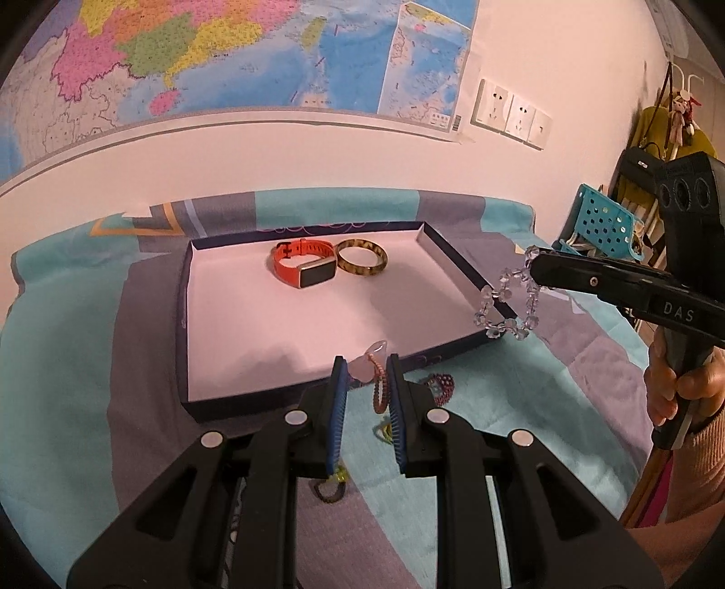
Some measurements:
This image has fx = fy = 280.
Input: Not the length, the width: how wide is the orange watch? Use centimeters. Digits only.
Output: 6.3
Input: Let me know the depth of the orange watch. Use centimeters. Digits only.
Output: 26.7
